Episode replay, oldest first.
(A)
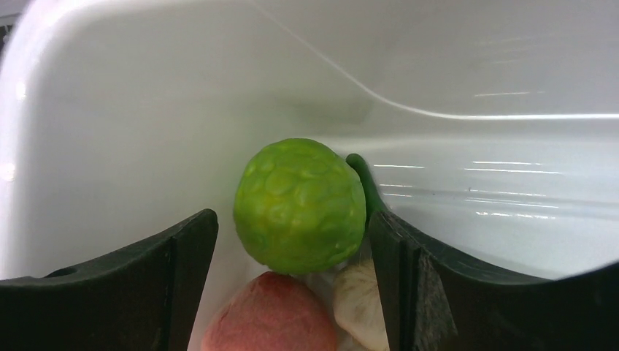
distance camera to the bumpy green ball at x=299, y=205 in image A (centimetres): 14.6
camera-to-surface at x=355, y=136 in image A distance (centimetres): 20.2
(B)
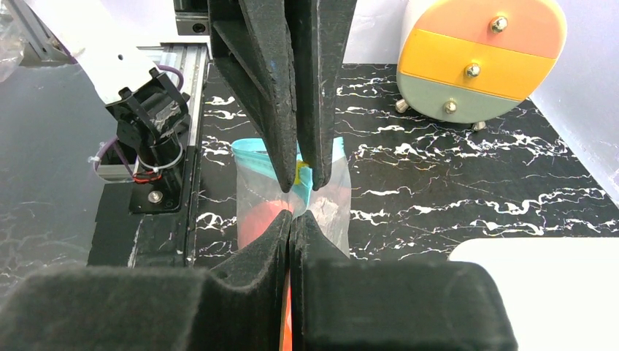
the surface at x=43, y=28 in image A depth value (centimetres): 9.2
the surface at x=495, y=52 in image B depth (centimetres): 47.3
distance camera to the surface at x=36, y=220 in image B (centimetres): 42.5
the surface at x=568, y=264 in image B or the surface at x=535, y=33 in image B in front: surface at x=568, y=264 in image B
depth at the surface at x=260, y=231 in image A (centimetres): 14.9
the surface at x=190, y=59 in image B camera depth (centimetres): 66.2
